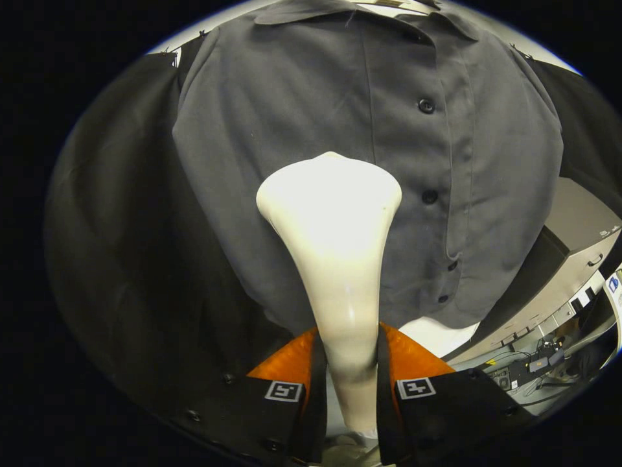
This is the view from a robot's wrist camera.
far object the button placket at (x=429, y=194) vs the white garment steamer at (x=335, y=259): The button placket
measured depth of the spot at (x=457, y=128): 13.3 centimetres
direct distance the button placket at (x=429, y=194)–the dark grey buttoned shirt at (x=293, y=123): 14.1 centimetres
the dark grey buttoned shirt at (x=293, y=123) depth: 15.6 centimetres
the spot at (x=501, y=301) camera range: 29.8 centimetres
